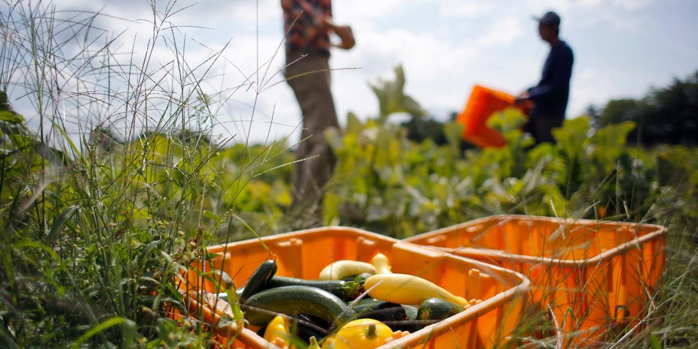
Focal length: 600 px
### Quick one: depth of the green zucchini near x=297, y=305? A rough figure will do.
Roughly 1052 mm.

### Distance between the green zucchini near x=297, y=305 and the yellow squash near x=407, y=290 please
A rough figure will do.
205 mm or so.

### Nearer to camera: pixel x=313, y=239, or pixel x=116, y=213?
Pixel x=116, y=213, by the look of it.

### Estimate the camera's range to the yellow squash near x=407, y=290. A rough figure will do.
It's roughly 1097 mm from the lens.

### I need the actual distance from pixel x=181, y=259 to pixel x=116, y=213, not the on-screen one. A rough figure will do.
Looks like 120 mm.

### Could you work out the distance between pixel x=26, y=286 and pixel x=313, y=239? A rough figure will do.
Close to 752 mm.

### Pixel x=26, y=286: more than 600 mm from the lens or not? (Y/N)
Y

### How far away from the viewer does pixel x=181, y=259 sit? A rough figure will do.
Depth: 894 mm.

